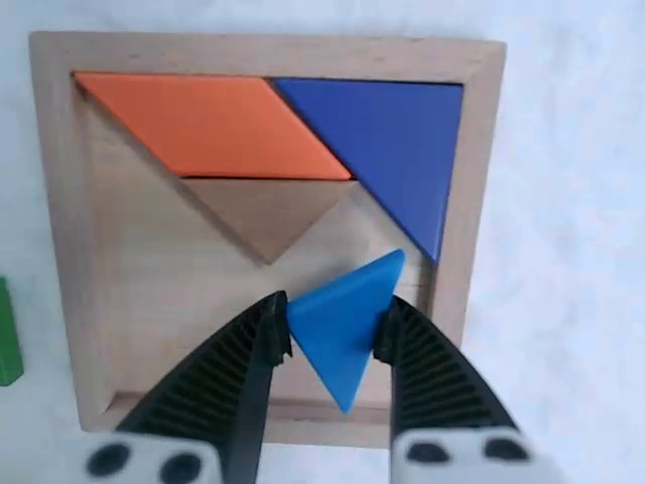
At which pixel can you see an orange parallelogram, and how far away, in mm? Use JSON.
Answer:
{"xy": [212, 123], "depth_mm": 122}

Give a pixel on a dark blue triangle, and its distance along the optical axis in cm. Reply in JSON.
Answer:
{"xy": [398, 141], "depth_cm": 12.1}

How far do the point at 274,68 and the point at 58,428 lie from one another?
0.144 meters

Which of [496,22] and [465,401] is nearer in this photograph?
[465,401]

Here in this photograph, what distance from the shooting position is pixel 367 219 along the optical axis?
13.5cm

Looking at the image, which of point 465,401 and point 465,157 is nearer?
point 465,401

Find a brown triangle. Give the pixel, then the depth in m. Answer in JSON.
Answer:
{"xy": [267, 212], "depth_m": 0.131}

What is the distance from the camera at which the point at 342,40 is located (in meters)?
0.115

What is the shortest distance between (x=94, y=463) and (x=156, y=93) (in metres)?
0.090

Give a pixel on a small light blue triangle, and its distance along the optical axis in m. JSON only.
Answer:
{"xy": [343, 333], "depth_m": 0.126}

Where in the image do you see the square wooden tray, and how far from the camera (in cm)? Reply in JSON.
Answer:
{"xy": [272, 48], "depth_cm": 11.6}

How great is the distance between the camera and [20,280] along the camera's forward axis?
14.4cm

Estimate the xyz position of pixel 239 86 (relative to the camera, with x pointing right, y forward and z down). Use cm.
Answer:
(-2.4, 11.9, -4.1)

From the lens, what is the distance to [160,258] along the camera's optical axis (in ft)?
0.460

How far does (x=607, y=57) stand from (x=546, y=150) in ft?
0.091

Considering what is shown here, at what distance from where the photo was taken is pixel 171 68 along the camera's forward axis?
12.0cm

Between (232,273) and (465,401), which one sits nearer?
(465,401)

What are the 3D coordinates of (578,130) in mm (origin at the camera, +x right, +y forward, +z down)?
(69, 127, -31)

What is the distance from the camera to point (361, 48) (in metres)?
0.115

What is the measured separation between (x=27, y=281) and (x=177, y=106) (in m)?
0.077

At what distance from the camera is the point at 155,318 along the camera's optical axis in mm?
146

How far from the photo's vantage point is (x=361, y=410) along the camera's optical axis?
0.155 meters
